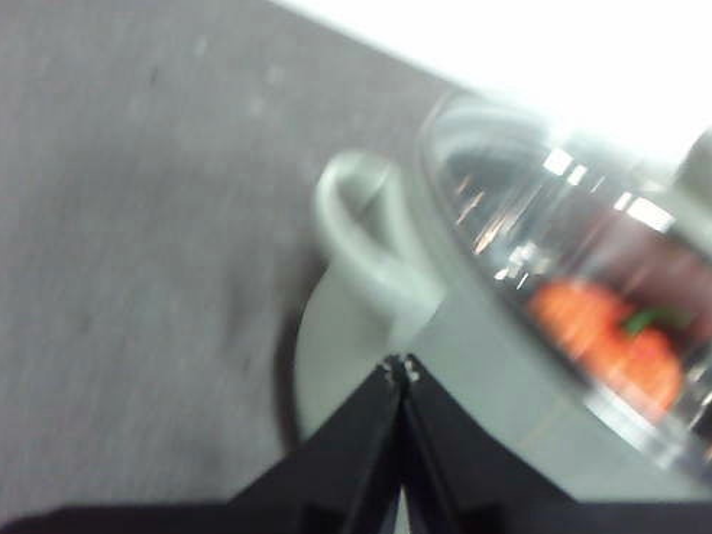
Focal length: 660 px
Prompt: Cutting the photo along a vertical line between the orange pumpkin and the steamer, which half, right or left, would the steamer end up in?
a. left b. right
Response: a.

Prompt: If the orange pumpkin should be pushed toward the steamer, do the fingers go on its left or right side in the camera image?
a. right b. left
Response: a.

